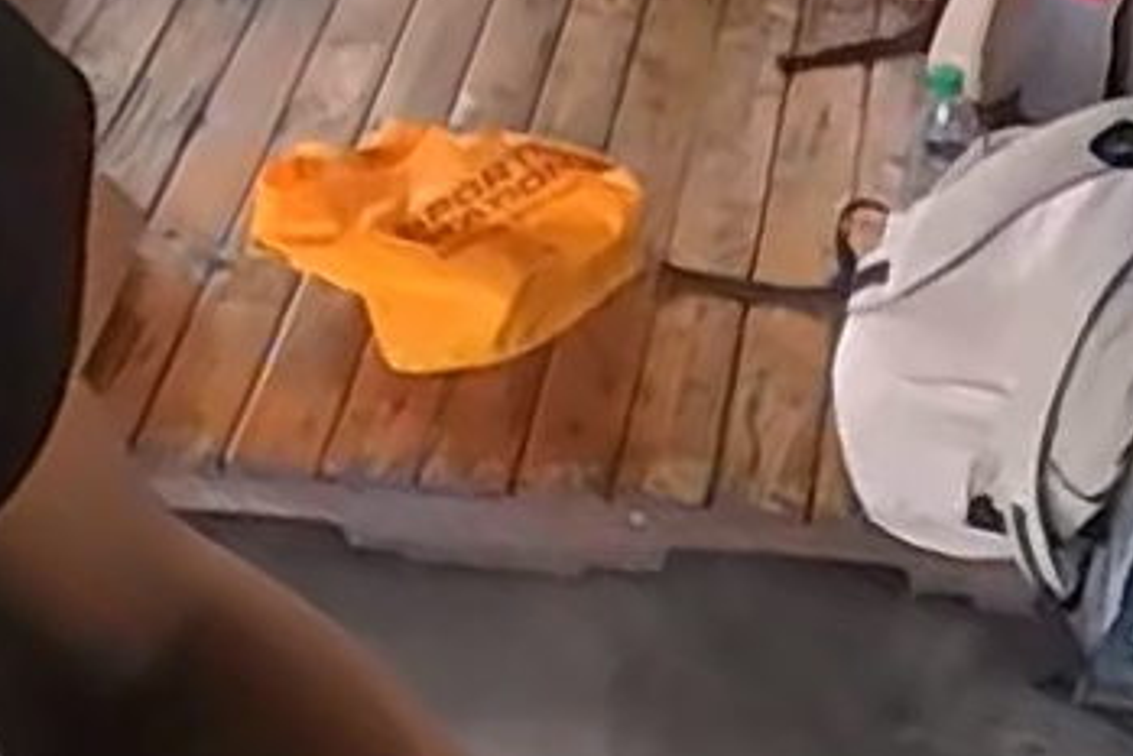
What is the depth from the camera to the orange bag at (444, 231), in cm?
178.9
